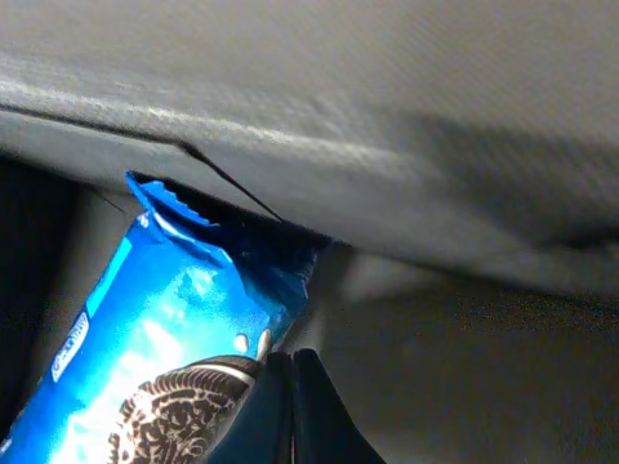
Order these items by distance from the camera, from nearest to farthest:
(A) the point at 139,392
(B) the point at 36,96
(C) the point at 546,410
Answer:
(B) the point at 36,96, (A) the point at 139,392, (C) the point at 546,410

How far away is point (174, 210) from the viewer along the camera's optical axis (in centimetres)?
8.6

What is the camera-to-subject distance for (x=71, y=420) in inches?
3.33

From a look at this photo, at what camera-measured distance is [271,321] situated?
3.50 inches

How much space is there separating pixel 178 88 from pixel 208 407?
0.065 metres

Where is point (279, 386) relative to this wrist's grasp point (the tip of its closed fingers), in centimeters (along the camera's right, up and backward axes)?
(0.0, 0.6, 1.8)

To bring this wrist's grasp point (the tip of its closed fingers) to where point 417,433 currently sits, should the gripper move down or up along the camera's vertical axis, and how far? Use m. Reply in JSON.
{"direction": "down", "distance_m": 0.018}

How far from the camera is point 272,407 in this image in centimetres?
6.9

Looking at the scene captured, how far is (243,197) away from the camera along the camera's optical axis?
83 mm

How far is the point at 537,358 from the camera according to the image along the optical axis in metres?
0.108

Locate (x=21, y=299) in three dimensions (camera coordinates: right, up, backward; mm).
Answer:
(-90, -21, -125)

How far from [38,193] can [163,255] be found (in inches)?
2.66

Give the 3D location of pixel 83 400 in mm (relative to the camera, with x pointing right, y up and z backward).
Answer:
(-47, -35, -85)

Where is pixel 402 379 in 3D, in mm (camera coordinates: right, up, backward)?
(25, -39, -112)

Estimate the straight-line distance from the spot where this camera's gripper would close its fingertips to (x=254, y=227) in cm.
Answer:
3.6

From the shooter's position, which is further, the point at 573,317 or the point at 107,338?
the point at 573,317

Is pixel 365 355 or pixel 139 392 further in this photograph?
pixel 365 355

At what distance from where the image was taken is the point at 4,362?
0.408 feet

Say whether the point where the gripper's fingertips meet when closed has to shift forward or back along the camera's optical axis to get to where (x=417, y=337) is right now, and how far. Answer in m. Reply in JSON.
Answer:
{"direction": "forward", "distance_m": 0.018}

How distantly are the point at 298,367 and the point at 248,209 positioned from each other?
0.036 meters

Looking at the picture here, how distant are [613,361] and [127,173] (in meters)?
0.123

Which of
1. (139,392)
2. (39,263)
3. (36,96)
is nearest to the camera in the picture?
(36,96)

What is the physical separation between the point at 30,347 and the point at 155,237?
0.081 meters

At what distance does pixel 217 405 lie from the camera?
86 mm

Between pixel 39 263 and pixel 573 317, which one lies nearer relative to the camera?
pixel 573 317

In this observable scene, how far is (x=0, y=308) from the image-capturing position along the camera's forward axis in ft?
0.392

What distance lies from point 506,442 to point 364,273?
0.054 m
